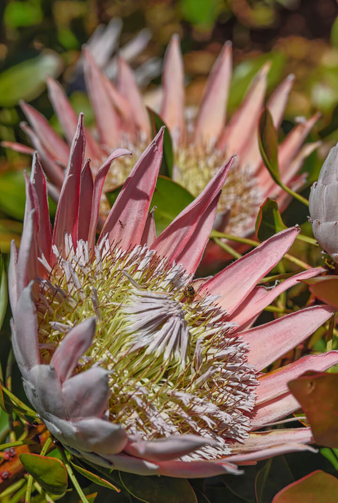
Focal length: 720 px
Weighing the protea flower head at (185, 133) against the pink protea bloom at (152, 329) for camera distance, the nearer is the pink protea bloom.
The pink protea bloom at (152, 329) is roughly 6.1 inches across.
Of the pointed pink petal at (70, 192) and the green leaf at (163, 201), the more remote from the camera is the green leaf.
